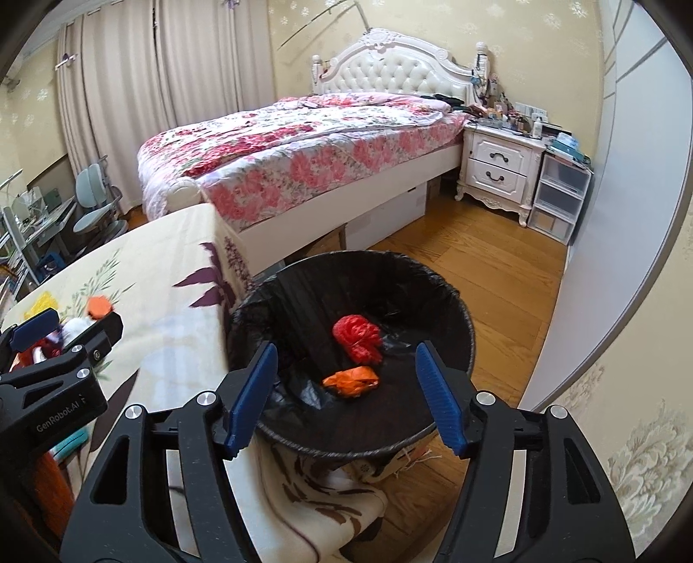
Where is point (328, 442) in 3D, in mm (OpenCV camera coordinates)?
(-19, 154, 219)

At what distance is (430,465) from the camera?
0.588 meters

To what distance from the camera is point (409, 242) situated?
137.3 cm

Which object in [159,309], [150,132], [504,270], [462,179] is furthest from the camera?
[150,132]

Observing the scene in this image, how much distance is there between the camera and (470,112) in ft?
4.663

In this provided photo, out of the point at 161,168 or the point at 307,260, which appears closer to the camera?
the point at 307,260

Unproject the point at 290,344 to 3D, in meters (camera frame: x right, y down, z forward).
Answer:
(-0.078, 0.088, 0.349)

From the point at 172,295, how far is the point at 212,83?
3.088 m

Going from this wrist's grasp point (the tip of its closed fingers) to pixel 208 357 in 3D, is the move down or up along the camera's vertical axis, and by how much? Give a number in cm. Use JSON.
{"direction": "down", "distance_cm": 2.5}

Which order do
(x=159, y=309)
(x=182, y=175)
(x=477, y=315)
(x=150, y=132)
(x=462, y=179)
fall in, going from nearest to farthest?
(x=159, y=309)
(x=182, y=175)
(x=477, y=315)
(x=462, y=179)
(x=150, y=132)

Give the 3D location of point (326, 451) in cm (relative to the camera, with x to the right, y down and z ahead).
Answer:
(-1.7, 14.1, 18.6)

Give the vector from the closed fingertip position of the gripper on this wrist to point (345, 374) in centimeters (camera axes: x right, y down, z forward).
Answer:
(-0.4, 8.8, 20.6)

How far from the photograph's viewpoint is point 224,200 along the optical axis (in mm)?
652

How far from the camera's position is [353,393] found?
320mm

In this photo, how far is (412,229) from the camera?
146.4 cm

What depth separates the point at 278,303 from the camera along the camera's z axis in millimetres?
343

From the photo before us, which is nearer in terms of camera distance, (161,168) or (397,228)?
(161,168)

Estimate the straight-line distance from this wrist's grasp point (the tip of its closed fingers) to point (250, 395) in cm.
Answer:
6.0

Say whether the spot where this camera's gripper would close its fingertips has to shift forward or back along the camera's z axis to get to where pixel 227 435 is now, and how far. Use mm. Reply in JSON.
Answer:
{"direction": "back", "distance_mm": 69}

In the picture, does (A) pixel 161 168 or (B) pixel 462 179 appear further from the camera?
(B) pixel 462 179

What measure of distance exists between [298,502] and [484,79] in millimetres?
2244

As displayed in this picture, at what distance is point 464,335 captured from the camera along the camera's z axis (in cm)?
26.2

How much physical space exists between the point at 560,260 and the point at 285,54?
3.518 m

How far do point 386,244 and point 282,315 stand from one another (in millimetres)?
1089

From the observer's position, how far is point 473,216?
1546 mm

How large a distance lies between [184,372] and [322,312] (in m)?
0.224

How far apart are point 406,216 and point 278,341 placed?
1255mm
